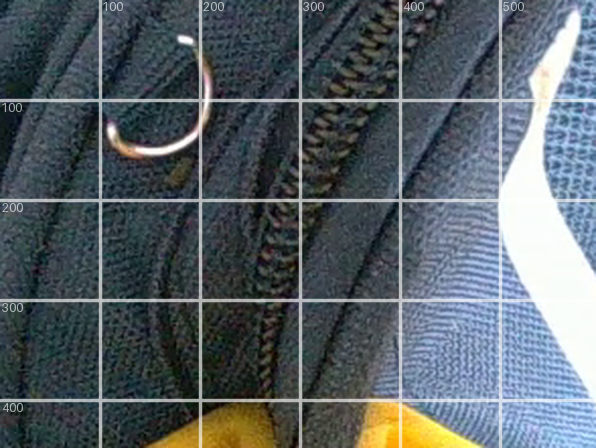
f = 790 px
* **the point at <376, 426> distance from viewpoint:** 85 mm
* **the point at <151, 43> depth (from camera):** 81 mm
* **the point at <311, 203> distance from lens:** 72 mm
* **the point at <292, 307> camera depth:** 74 mm
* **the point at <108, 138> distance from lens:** 83 mm
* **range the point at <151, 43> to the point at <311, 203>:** 25 mm
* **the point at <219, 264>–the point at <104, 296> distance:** 14 mm
